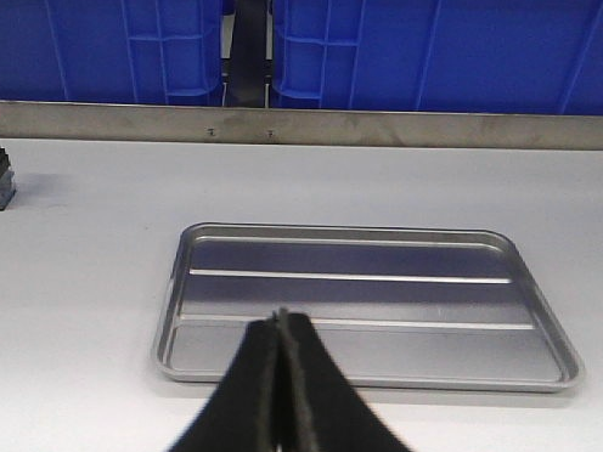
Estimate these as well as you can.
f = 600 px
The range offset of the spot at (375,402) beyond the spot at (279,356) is 8.9 in.
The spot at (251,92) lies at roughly 23.0 in from the camera.
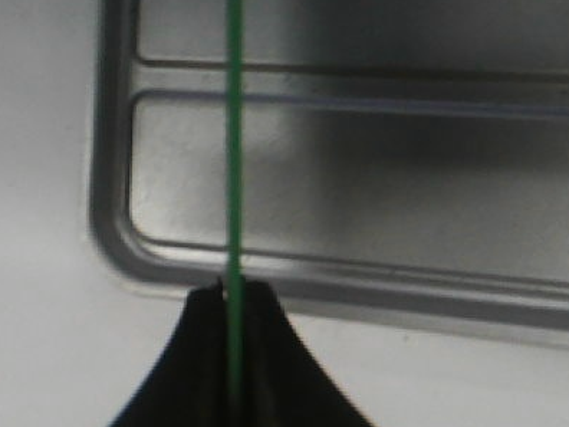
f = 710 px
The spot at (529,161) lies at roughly 6.5 in from the camera.
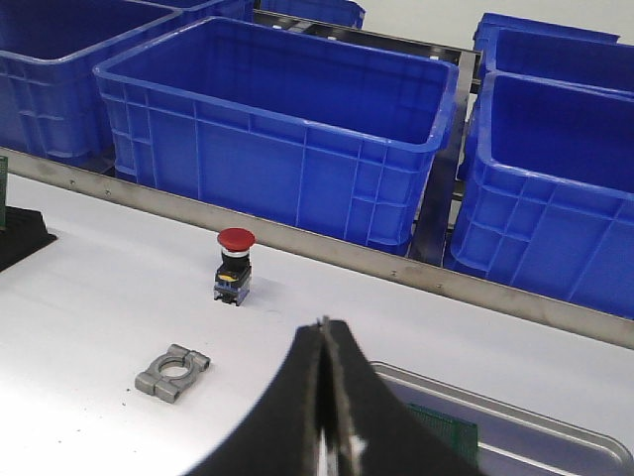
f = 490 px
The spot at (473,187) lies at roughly 21.5 in from the camera.
